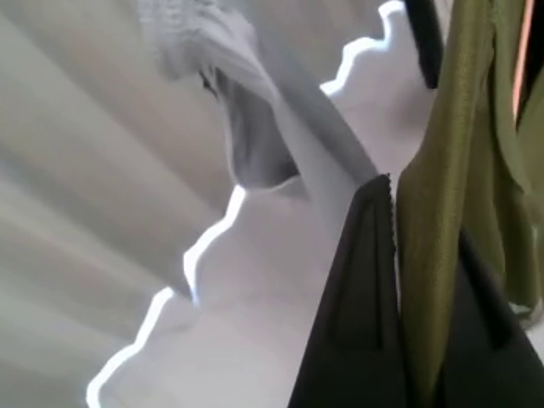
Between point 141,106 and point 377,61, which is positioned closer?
point 141,106

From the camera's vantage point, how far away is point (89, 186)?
4.016 feet

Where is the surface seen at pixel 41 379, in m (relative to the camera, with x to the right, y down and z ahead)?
(-0.537, 0.417, 1.298)

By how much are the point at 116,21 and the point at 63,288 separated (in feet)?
2.028

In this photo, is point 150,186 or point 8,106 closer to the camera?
point 8,106

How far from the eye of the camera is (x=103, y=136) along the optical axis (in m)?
1.207

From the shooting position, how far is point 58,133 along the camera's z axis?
1135 millimetres

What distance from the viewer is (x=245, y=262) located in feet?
4.766

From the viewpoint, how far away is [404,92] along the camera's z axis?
1521 millimetres

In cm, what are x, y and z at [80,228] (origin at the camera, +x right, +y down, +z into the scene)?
(-42.8, 5.5, 124.2)

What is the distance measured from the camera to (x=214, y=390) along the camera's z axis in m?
1.281

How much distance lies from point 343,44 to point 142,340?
110.6cm

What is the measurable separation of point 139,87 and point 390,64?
0.816 metres

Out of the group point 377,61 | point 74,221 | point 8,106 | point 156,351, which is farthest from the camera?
point 377,61

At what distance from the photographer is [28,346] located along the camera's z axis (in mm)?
1252

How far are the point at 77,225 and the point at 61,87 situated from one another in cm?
31.1

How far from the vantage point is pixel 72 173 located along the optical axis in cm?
118.7

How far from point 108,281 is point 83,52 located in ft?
1.831

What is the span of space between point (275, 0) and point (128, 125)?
53.0cm

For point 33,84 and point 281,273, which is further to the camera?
point 281,273

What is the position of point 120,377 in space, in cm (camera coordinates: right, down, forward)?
(-39.4, 46.5, 143.1)

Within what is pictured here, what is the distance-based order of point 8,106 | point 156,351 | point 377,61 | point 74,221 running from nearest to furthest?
point 8,106 → point 74,221 → point 156,351 → point 377,61

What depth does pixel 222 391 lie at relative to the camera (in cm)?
126.9
